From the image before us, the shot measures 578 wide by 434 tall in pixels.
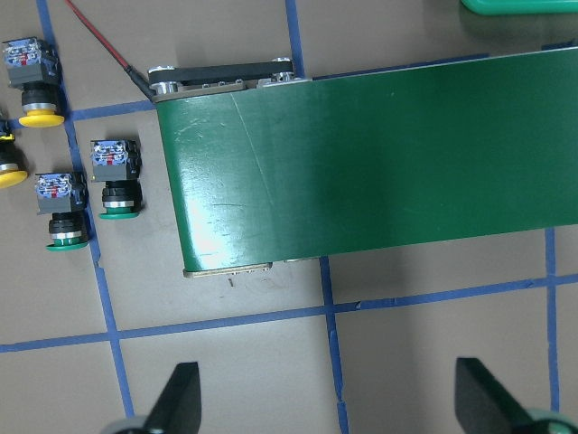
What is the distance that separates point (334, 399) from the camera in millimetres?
475

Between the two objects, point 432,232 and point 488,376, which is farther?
point 432,232

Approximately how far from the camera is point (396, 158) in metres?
0.357

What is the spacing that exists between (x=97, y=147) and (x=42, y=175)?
63mm

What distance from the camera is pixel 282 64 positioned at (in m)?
0.373

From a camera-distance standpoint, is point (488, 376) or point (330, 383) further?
point (330, 383)

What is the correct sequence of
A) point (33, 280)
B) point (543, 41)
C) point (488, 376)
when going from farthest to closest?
point (33, 280) → point (543, 41) → point (488, 376)

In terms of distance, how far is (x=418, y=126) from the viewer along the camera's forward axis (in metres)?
0.352

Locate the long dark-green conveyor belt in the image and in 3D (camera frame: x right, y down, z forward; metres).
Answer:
(379, 154), at (0.075, -0.055, 0.356)

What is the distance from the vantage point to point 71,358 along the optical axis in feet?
1.538

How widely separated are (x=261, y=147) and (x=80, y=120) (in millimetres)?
207

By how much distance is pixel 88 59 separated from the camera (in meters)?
0.416

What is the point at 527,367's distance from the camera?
467 millimetres

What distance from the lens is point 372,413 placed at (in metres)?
0.478

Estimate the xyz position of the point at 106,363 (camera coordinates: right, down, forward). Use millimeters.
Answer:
(-208, 162, 469)

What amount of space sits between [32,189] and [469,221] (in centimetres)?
43.7

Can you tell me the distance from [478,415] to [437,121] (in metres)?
0.274

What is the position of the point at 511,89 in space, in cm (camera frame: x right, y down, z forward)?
(18.3, -10.7, 34.7)
